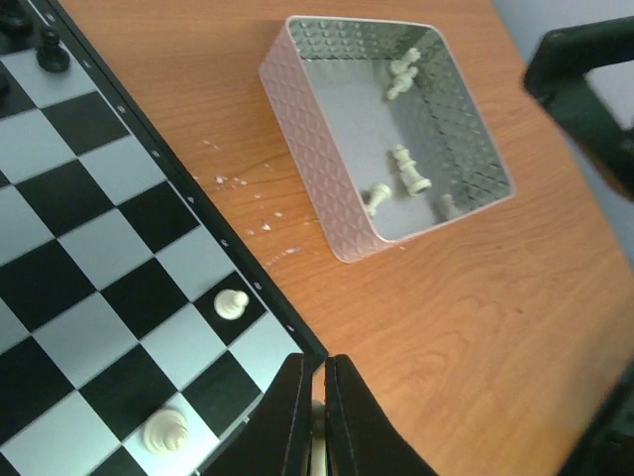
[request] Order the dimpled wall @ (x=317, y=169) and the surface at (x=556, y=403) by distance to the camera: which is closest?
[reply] The dimpled wall @ (x=317, y=169).
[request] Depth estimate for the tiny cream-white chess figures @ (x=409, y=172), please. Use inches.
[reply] 12.8 inches.
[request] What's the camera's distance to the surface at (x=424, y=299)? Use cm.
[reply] 31.0 centimeters.
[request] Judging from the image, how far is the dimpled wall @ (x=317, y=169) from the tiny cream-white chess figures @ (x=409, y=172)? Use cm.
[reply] 9.8 centimeters.
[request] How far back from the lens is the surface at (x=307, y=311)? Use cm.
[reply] 25.6 centimeters.
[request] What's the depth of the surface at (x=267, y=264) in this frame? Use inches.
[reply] 10.0 inches.
